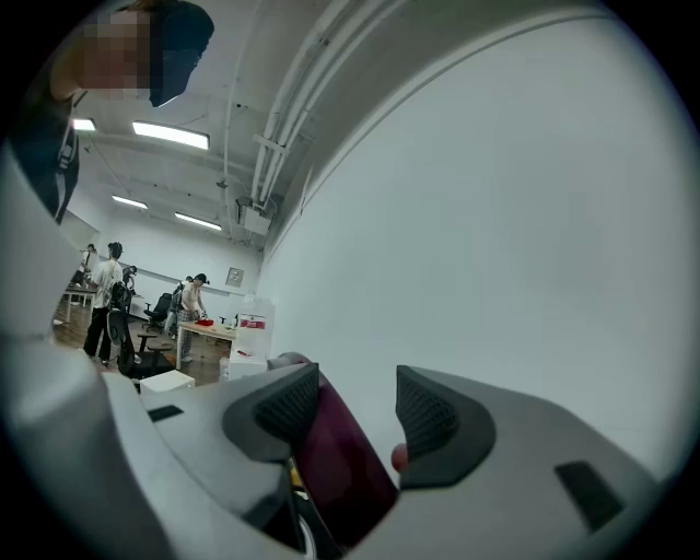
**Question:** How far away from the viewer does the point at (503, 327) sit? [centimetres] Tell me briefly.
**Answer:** Somewhere near 16.4 centimeters.

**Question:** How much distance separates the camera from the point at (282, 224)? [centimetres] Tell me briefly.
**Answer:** Around 239.1 centimeters.

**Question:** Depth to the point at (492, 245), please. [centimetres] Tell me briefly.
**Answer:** The point at (492, 245) sits about 19.5 centimeters away.

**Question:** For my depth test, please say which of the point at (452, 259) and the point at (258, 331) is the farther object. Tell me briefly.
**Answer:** That's the point at (258, 331).

